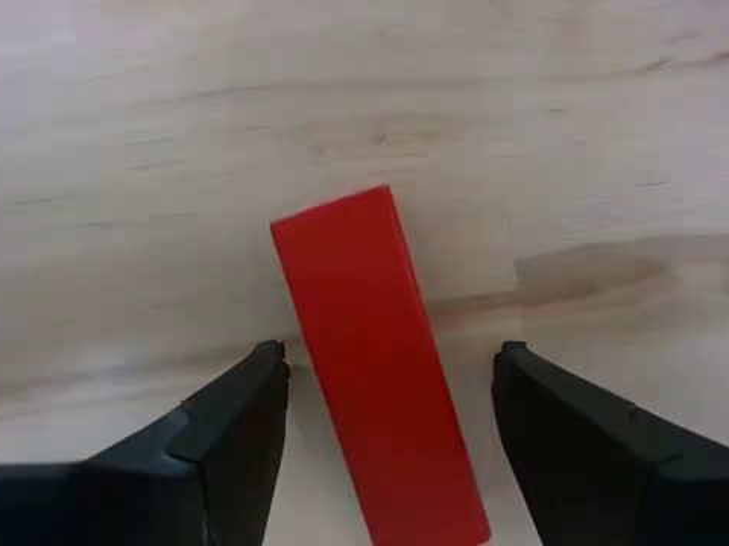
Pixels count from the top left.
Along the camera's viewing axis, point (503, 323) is 11 cm out.
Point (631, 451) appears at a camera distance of 6 cm.
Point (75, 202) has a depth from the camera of 11 cm.
